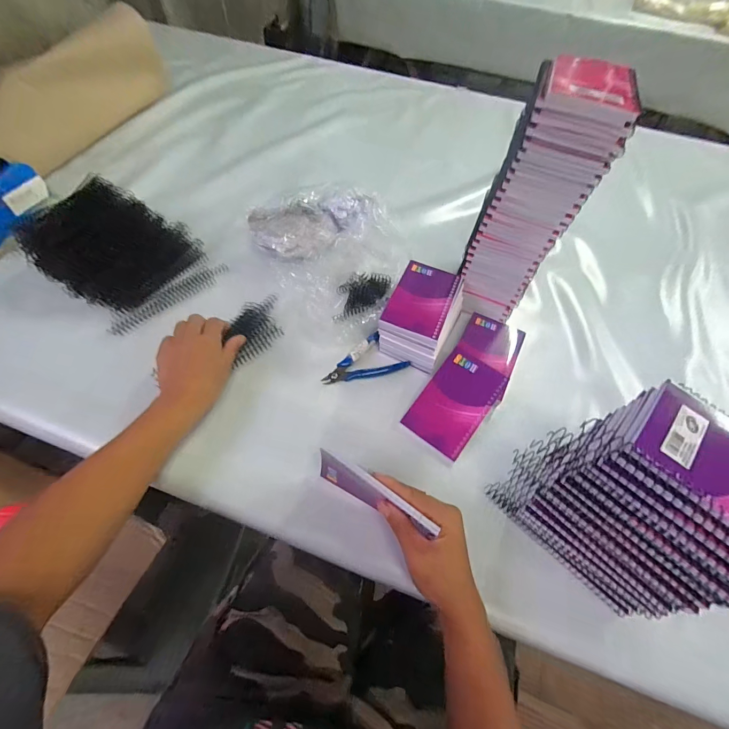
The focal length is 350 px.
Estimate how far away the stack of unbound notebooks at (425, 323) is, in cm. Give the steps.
Edge pixels: (441, 269), (398, 359)
Real span parallel to the image plane ≈ 14.0 cm
Apparent span = √((441 - 398)² + (359 - 269)²) = 100 px
Distance from the camera = focal length · real span / apparent span = 350 · 14.0 / 100 = 49.0 cm
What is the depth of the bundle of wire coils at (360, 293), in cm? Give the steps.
Edge pixels: (336, 317), (390, 278)
Real span parallel to the image plane ≈ 10.2 cm
Apparent span = √((390 - 336)² + (317 - 278)²) = 67 px
Distance from the camera = focal length · real span / apparent span = 350 · 10.2 / 67 = 53.3 cm
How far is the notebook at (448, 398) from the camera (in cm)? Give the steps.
Edge pixels: (483, 362), (425, 442)
Real span parallel to the image plane ≈ 12.4 cm
Apparent span = √((483 - 425)² + (442 - 362)²) = 99 px
Distance from the camera = focal length · real span / apparent span = 350 · 12.4 / 99 = 43.8 cm
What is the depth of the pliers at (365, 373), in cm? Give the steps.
Edge pixels: (322, 383), (379, 334)
Real span parallel to the image plane ≈ 10.1 cm
Apparent span = √((379 - 322)² + (383 - 334)²) = 75 px
Distance from the camera = focal length · real span / apparent span = 350 · 10.1 / 75 = 47.1 cm
